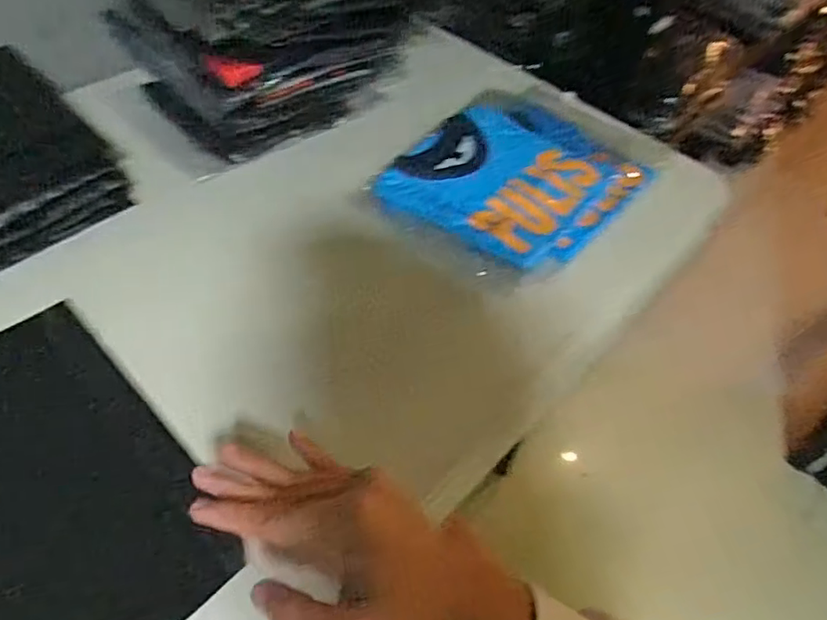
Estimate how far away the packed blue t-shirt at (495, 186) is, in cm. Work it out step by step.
Opposite edges: (370, 191), (655, 173)
True size ≈ 29.0 cm
Size in the image = √((655 - 370)² + (191 - 173)²) = 286 px
Focal length ≈ 610 px
Distance = focal length · true size / size in the image = 610 · 29.0 / 286 = 61.9 cm
